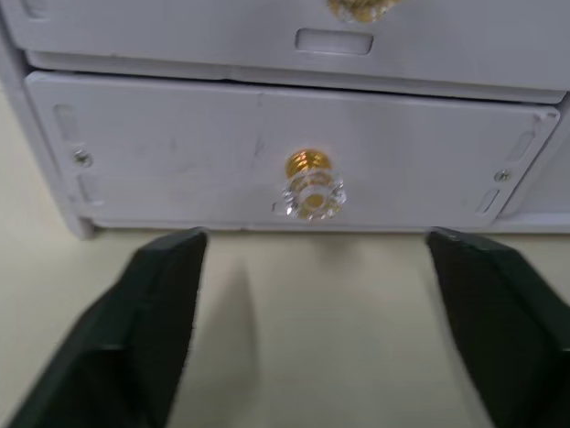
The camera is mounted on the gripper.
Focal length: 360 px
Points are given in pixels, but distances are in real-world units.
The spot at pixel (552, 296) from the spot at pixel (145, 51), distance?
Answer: 98 millimetres
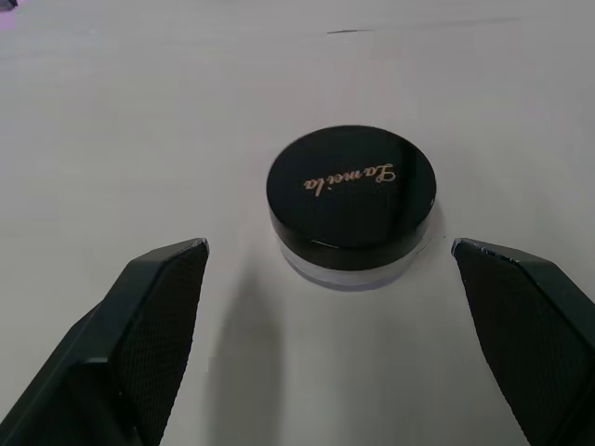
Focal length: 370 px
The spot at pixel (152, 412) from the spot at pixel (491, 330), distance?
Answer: 71 millimetres
